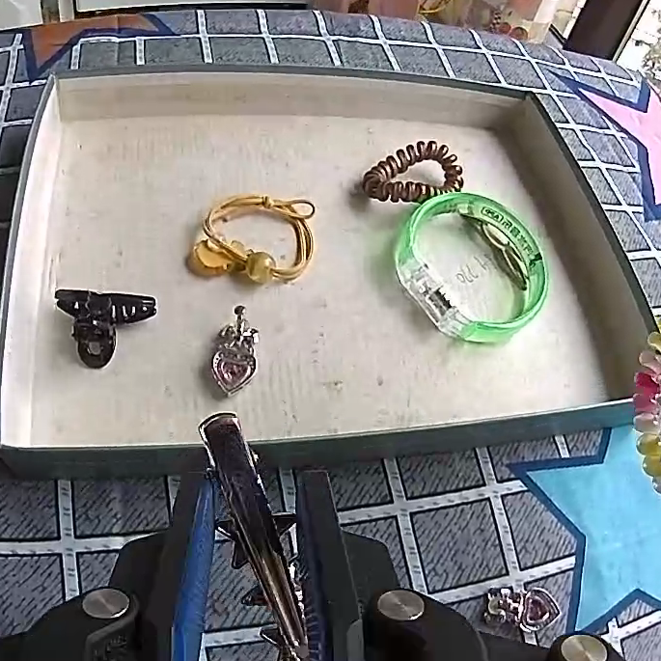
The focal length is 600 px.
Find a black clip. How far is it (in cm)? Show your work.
Location: (96, 316)
Opposite edges: (100, 367), (106, 292)
Apparent size = sqrt((106 - 100)^2 + (367 - 292)^2) = 75 px
Real size: about 3.0 cm
Depth = focal length * real size / apparent size = 600 * 3.0 / 75 = 24.0 cm
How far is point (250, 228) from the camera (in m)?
0.282
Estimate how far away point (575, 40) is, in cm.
105.6
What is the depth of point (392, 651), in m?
0.071
